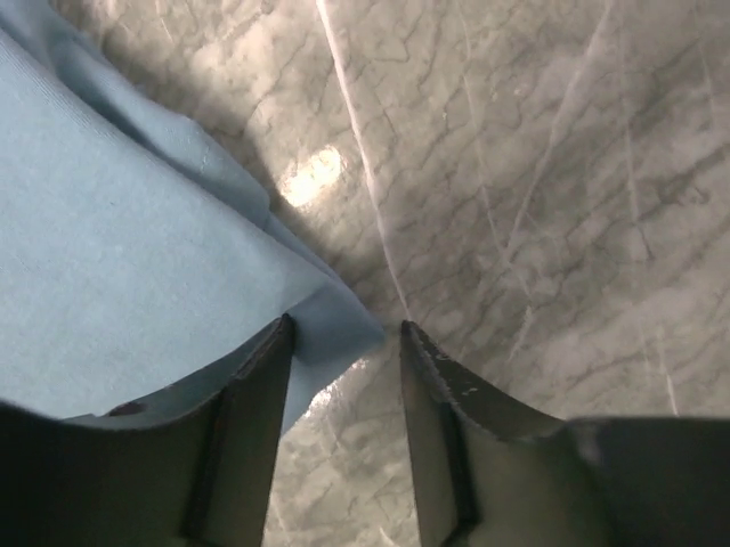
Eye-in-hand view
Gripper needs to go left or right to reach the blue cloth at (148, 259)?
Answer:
Should be left.
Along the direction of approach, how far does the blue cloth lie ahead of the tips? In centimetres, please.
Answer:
Around 0.7 centimetres to go.
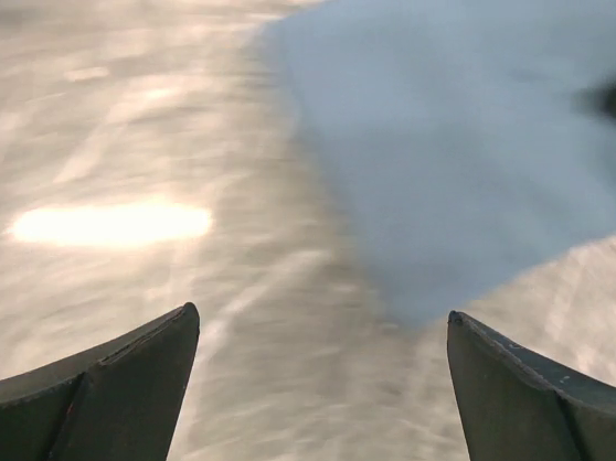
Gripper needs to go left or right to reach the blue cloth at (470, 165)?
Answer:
Should be right.
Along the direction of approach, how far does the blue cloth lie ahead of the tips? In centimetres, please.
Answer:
Around 18.7 centimetres to go.
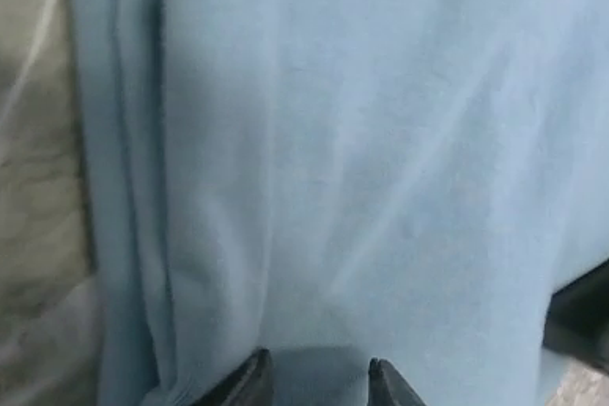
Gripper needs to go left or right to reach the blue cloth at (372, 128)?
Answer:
Should be right.
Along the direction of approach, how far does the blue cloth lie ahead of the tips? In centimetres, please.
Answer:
Around 6.3 centimetres to go.
